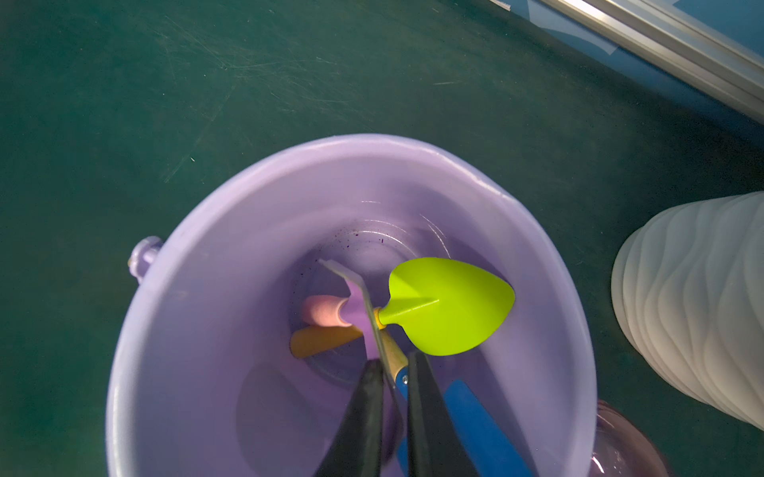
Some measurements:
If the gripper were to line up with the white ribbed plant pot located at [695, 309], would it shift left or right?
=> My answer: right.
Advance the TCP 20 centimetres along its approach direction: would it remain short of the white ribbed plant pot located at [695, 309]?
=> nope
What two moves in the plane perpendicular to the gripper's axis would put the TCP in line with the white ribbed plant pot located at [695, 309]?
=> It's 26.2 centimetres to the right and 7.3 centimetres down in the gripper's frame.
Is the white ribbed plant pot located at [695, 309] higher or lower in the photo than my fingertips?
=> In the photo, the white ribbed plant pot located at [695, 309] appears higher than the fingertips.
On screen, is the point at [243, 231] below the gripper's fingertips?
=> Nope.
